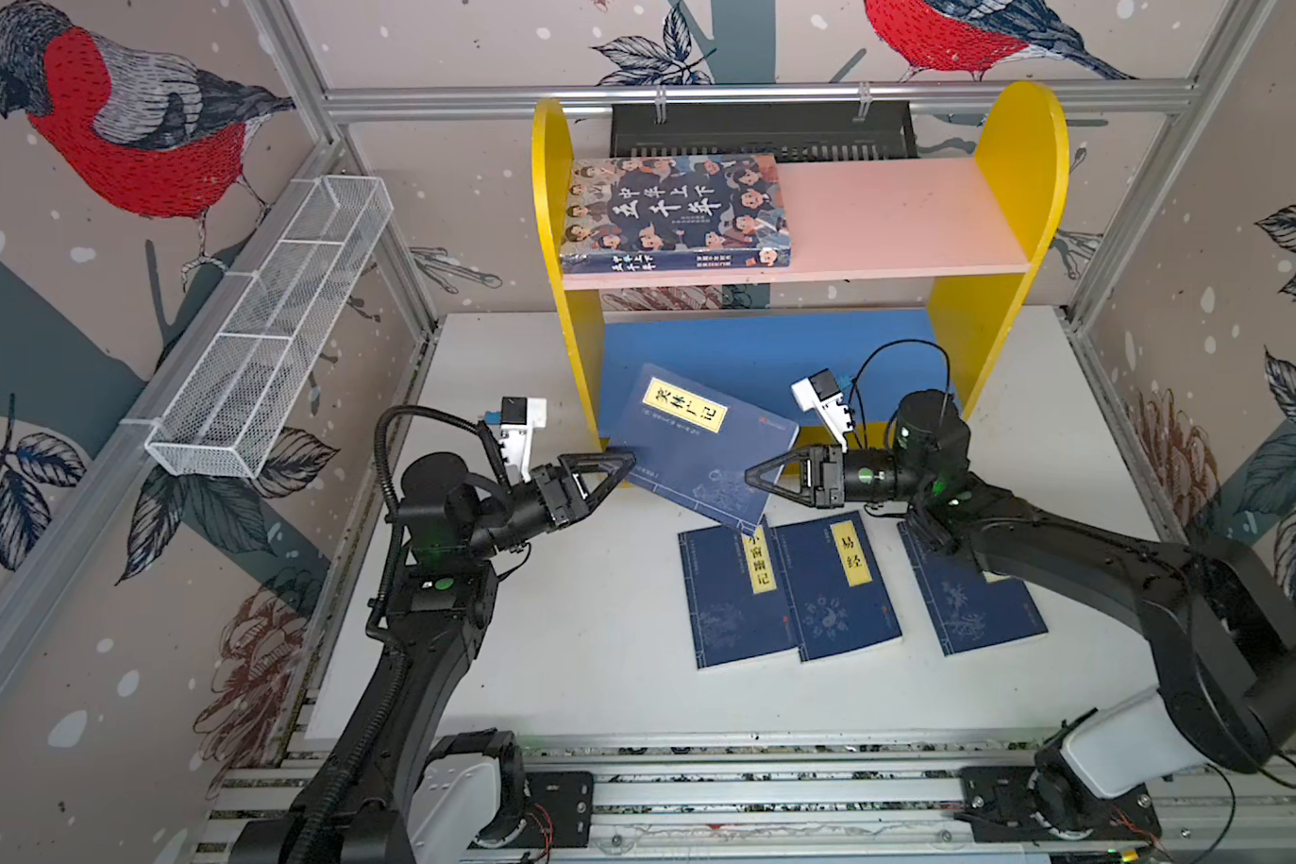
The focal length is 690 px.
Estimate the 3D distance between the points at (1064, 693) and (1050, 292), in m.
0.671
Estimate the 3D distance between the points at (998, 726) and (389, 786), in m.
0.674
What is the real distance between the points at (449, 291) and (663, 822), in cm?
90.2
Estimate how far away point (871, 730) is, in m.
0.806
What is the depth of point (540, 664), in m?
0.875
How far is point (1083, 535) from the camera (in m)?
0.558
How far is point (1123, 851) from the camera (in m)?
0.714
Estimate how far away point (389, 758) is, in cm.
45.3
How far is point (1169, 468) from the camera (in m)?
1.033
